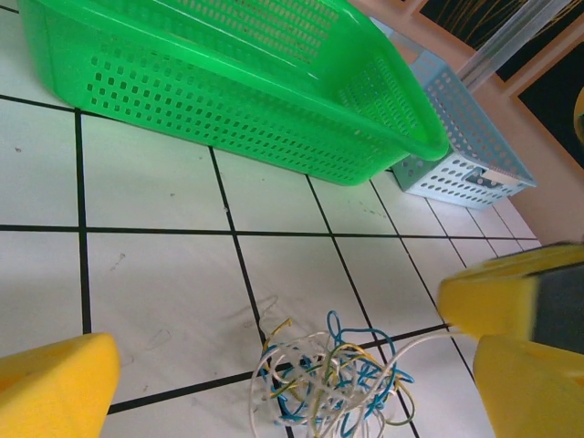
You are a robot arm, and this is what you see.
To push the green basket at pixel (x=185, y=58) off the nearer of the photo's left and right edges, which side of it do I poke, right or left?
1) left
2) right
2
To keep the part of the blue basket at pixel (x=481, y=171) in the shot while discarding one half, left or right, which half goes?
1) left
2) right
1
Which side edge, left or right, could the green basket at pixel (x=185, y=58) reach only after the longer sideways trip?
1) right
2) left
1
To put the blue basket at pixel (x=481, y=171) at the image centre by sliding the object itself, should it move right or left?
1) right
2) left
2
